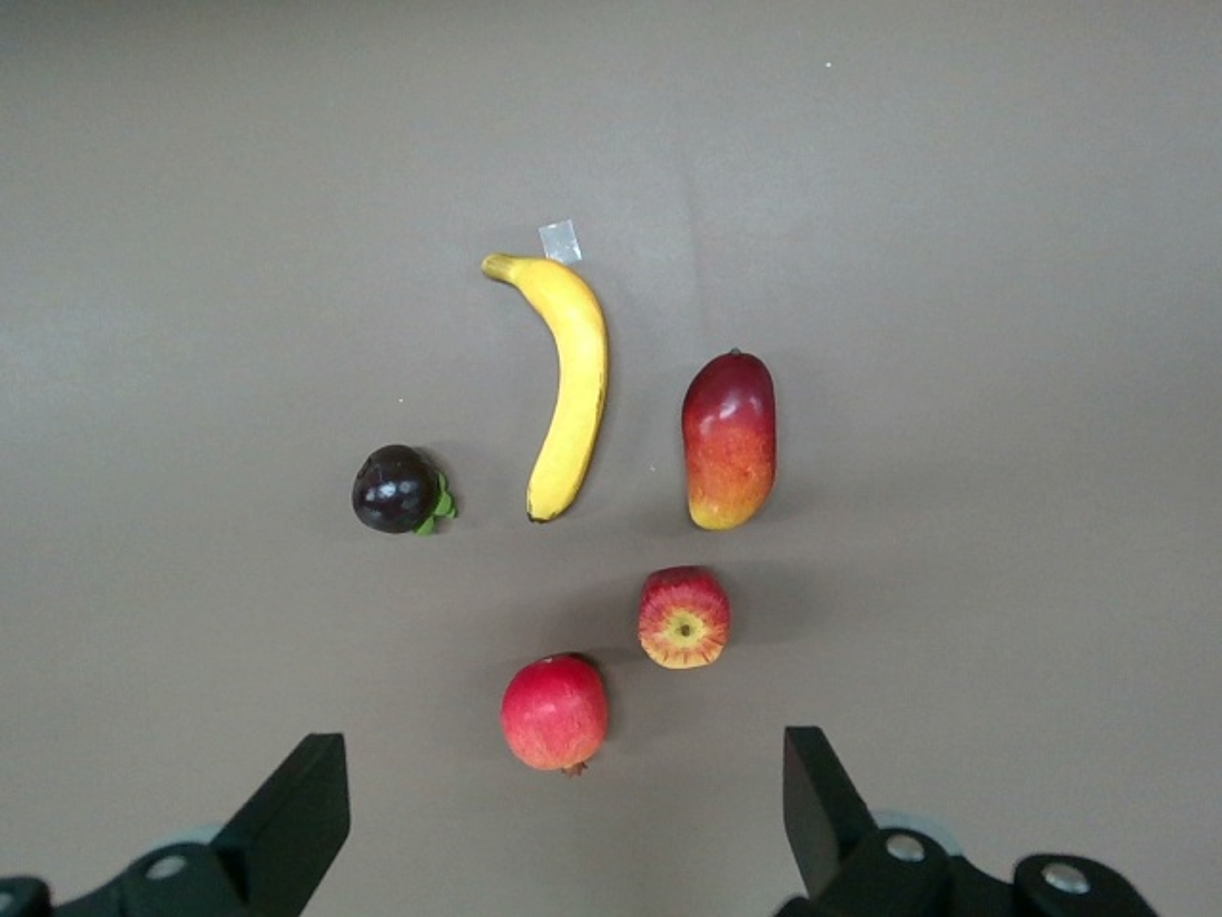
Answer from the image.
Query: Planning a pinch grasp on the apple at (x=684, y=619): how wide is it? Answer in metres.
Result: roughly 0.062 m
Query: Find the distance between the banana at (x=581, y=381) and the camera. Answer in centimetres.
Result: That's 50.0 cm.
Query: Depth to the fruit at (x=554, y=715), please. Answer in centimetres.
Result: Depth: 51.0 cm.
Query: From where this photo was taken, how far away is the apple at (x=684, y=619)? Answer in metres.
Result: 0.497 m.
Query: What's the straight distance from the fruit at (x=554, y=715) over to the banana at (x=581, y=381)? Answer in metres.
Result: About 0.230 m.
